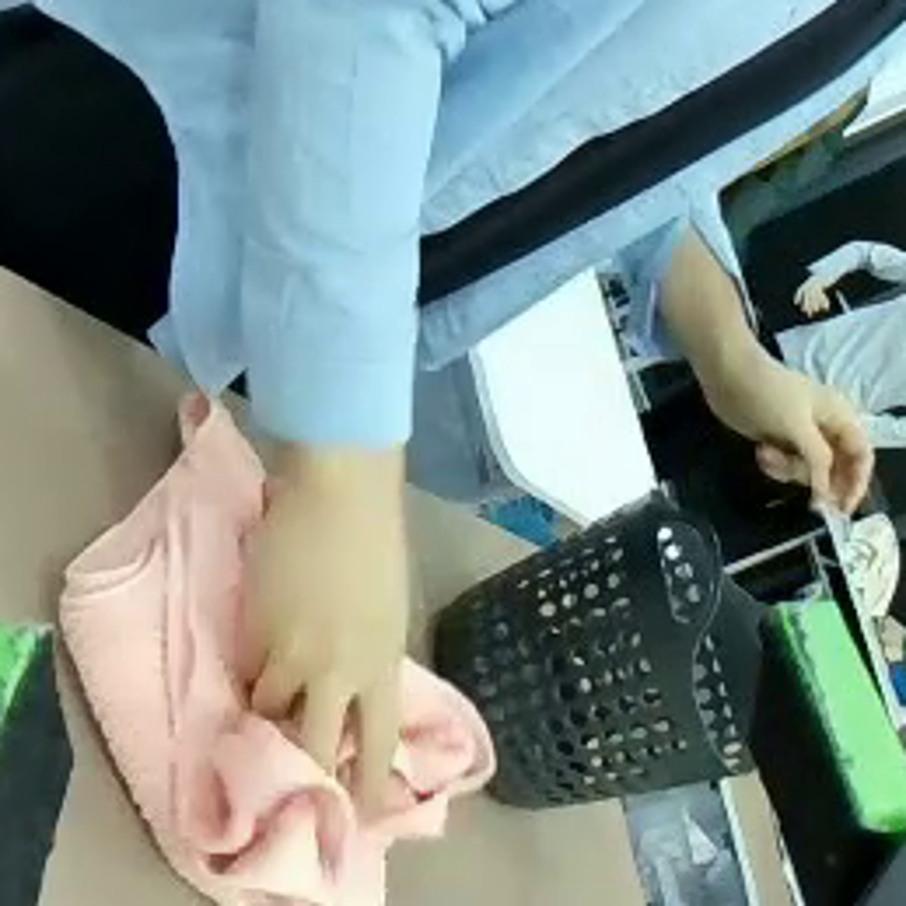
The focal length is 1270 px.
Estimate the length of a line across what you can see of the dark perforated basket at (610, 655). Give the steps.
True size ≈ 20.4 cm
Opposite edges: (556, 544), (664, 787)
Size in pixels = √((664 - 556)² + (787 - 544)²) = 266 px
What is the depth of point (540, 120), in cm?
72.5
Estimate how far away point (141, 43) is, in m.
0.713
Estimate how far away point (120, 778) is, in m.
0.610
